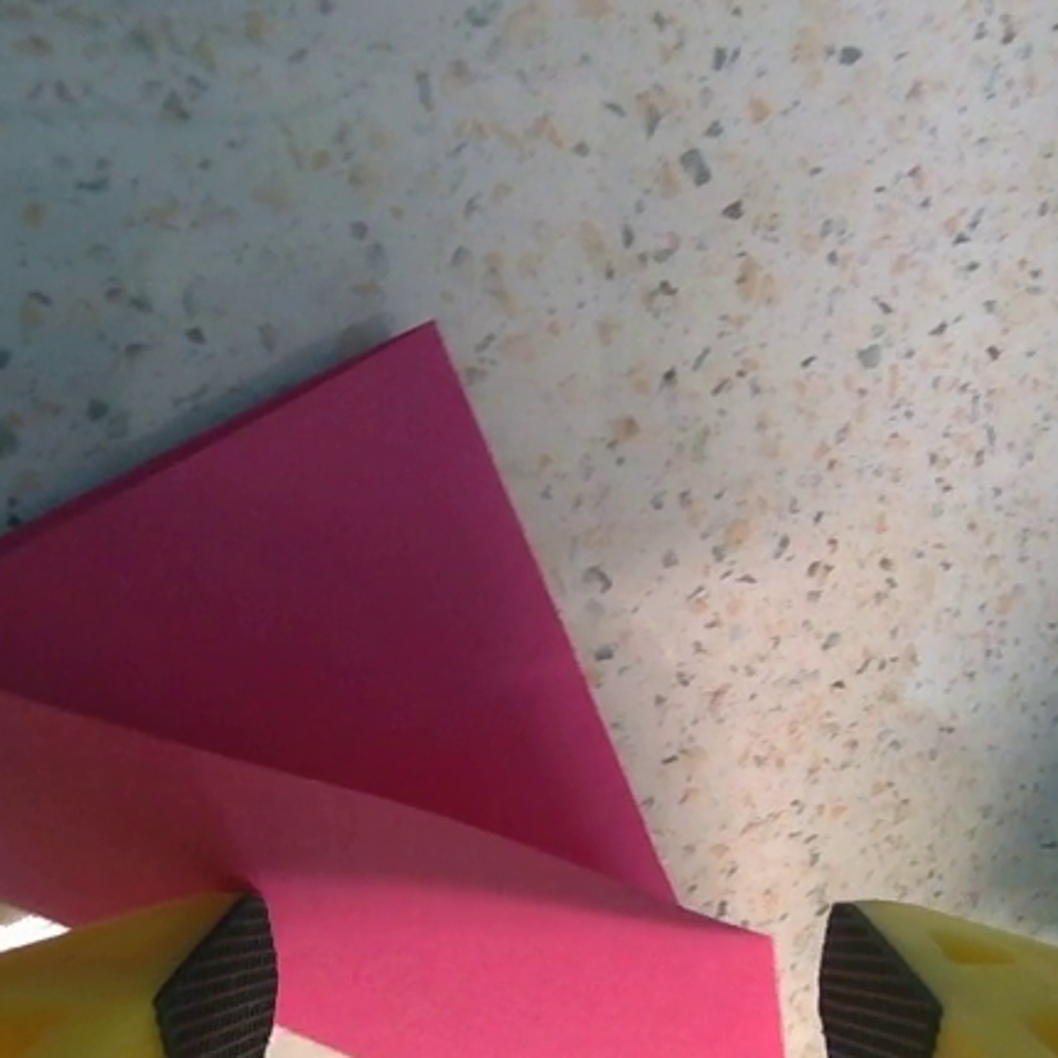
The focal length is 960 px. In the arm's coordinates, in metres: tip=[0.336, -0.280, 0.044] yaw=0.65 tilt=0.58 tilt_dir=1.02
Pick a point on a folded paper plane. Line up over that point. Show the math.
Folded paper plane: at (313, 665)
Going straight down, the gripper lands at: (451, 842)
Error right in the image: about -0.014 m
Error up in the image: about 0.023 m
Image right, in the arm's axes = (cos(yaw), sin(yaw)) = (cos(0.65), sin(0.65)) = (0.796, 0.605)
Image up, in the arm's axes = (-sin(yaw), cos(yaw)) = (-0.605, 0.796)
Move = error right * image right + error up * image up = -0.014 * (0.796, 0.605) + 0.023 * (-0.605, 0.796) = (-0.025, 0.010) m
New position = tip + move = (0.336, -0.280) + (-0.025, 0.010) = (0.311, -0.270) m
Length of the move = sqrt((-0.025)^2 + 0.010^2) = 0.027 m
Lined up before moving (within 0.02 m)? 0.027 >= 0.02, so no
